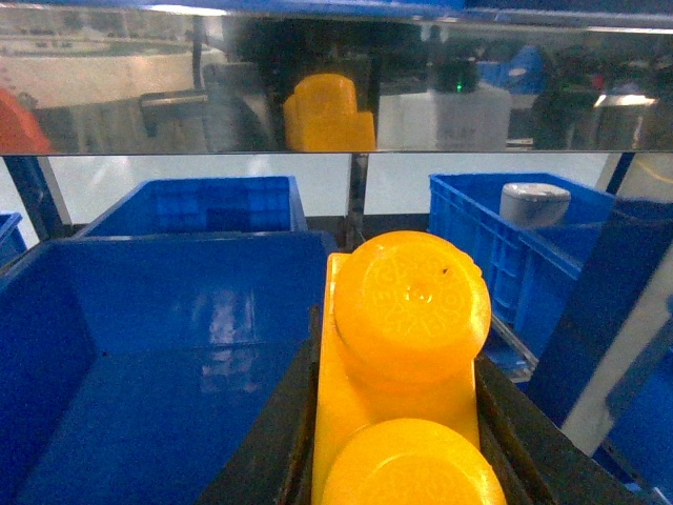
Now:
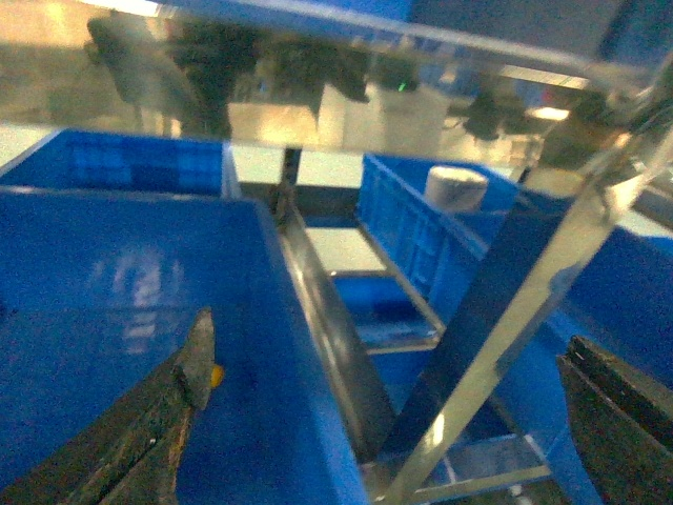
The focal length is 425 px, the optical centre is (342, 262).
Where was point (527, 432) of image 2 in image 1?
[653, 485]
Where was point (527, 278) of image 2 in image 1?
[642, 293]
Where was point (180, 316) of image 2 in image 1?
[254, 352]
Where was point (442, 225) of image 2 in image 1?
[522, 243]
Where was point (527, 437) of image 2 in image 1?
[655, 489]
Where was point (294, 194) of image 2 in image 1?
[362, 224]
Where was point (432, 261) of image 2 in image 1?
[515, 283]
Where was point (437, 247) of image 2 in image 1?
[520, 268]
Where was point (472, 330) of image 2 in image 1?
[574, 360]
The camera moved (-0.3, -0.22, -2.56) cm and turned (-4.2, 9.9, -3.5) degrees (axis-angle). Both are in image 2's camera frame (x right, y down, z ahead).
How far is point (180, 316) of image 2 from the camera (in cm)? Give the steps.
Same point in image 1: (254, 352)
Lens distortion: small
Without the rotation = (254, 352) rotated by (4.2, -9.9, 3.5) degrees = (171, 316)
Shift in x = 171 - 180 = -9 px, too small to triangulate
Depth by eye ≈ 59.2 cm
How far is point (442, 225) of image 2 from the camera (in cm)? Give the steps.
Same point in image 1: (522, 243)
Lens distortion: small
Without the rotation = (522, 243) rotated by (4.2, -9.9, 3.5) degrees = (443, 222)
Shift in y = 222 - 225 = -3 px, too small to triangulate
Depth by eye ≈ 68.1 cm
